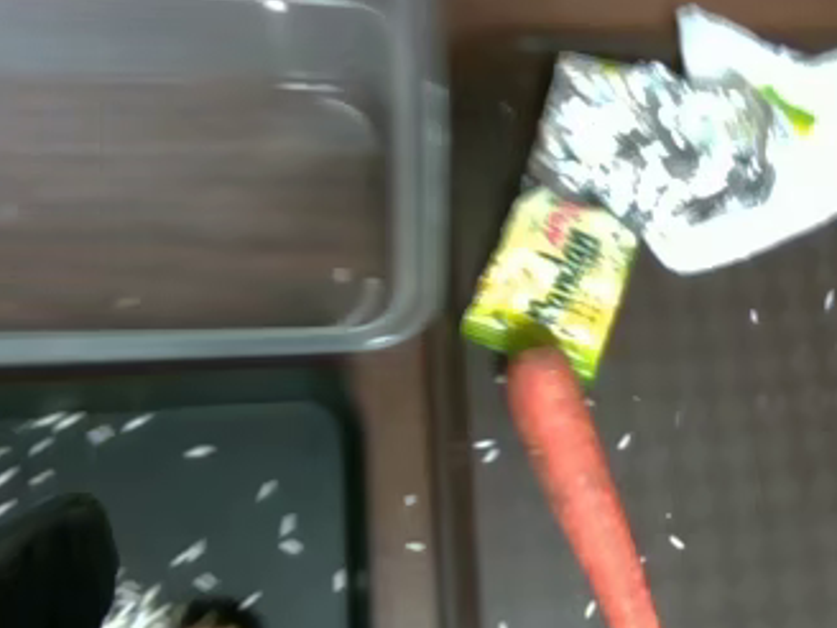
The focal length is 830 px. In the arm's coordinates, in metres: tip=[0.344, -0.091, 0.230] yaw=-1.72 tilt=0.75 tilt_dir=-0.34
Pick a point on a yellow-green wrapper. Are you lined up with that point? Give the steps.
Yellow-green wrapper: at (549, 289)
Spot straight below the gripper: (404, 488)
Offset right in the image ~ 0.054 m
Offset up in the image ~ 0.076 m
Image right, in the arm's axes = (cos(yaw), sin(yaw)) = (cos(-1.72), sin(-1.72)) = (-0.149, -0.989)
Image up, in the arm's axes = (-sin(yaw), cos(yaw)) = (0.989, -0.149)
Move = offset right * image right + offset up * image up = 0.054 * (-0.149, -0.989) + 0.076 * (0.989, -0.149) = (0.067, -0.065) m
New position = tip + move = (0.344, -0.091) + (0.067, -0.065) = (0.411, -0.156) m
Length of the move = sqrt(0.067**2 + (-0.065)**2) = 0.093 m
Lined up (within 0.02 m)? 0.093 >= 0.02, so no
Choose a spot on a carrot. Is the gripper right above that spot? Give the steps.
Carrot: at (544, 389)
Spot straight below the gripper: (404, 488)
Offset right in the image ~ 0.048 m
Offset up in the image ~ 0.036 m
Image right, in the arm's axes = (cos(yaw), sin(yaw)) = (cos(-1.72), sin(-1.72)) = (-0.149, -0.989)
Image up, in the arm's axes = (-sin(yaw), cos(yaw)) = (0.989, -0.149)
Move = offset right * image right + offset up * image up = 0.048 * (-0.149, -0.989) + 0.036 * (0.989, -0.149) = (0.028, -0.053) m
New position = tip + move = (0.344, -0.091) + (0.028, -0.053) = (0.372, -0.144) m
Length of the move = sqrt(0.028**2 + (-0.053)**2) = 0.060 m
Lined up (within 0.02 m)? 0.060 >= 0.02, so no
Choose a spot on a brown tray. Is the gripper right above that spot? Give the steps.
Brown tray: at (799, 407)
Spot straight below the gripper: (404, 488)
Offset right in the image ~ 0.163 m
Offset up in the image ~ 0.033 m
Image right, in the arm's axes = (cos(yaw), sin(yaw)) = (cos(-1.72), sin(-1.72)) = (-0.149, -0.989)
Image up, in the arm's axes = (-sin(yaw), cos(yaw)) = (0.989, -0.149)
Move = offset right * image right + offset up * image up = 0.163 * (-0.149, -0.989) + 0.033 * (0.989, -0.149) = (0.008, -0.166) m
New position = tip + move = (0.344, -0.091) + (0.008, -0.166) = (0.352, -0.257) m
Length of the move = sqrt(0.008**2 + (-0.166)**2) = 0.166 m
Lined up (within 0.02 m)? 0.166 >= 0.02, so no
